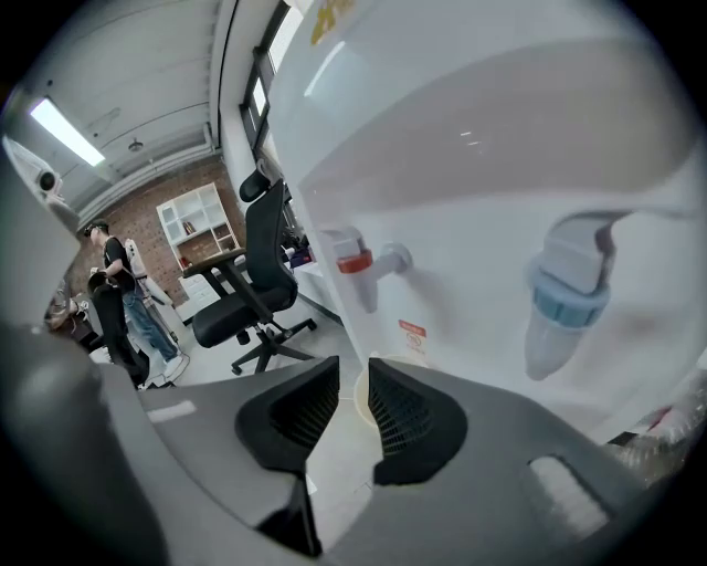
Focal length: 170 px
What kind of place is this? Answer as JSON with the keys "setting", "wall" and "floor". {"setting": "indoor office or workshop-like room", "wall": "brick at the back", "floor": "pale and smooth"}
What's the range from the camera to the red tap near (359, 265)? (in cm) Around 10.4 centimeters.
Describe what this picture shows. A gripper with black fingers is close to a white dispenser with a red-ringed tap and a blue-ringed tap, with a black office chair and a person standing in the room behind.
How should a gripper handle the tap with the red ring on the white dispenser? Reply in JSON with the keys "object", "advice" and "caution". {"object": "tap with the red ring", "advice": "Work the tap gently and don't pull on the spout.", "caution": "Red usually marks hot water, so keep people and anything heat-sensitive clear of the flow."}
